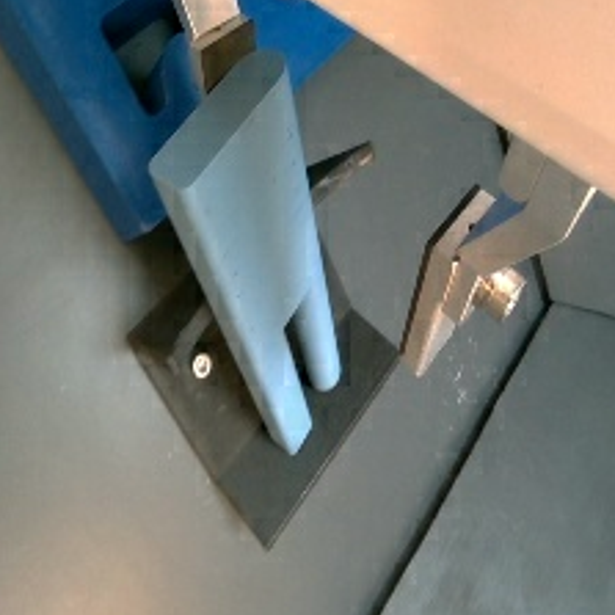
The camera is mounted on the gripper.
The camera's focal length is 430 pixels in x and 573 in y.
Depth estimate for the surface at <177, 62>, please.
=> Approx. 17.6 cm.
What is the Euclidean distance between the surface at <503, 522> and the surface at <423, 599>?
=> Approx. 8.0 cm.
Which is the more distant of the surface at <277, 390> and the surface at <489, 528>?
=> The surface at <489, 528>.
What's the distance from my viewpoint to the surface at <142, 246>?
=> Approx. 21.8 cm.
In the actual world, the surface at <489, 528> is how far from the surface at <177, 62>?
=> Approx. 32.1 cm.
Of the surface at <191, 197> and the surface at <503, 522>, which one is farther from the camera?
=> The surface at <503, 522>.
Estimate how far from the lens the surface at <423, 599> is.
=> Approx. 30.8 cm.
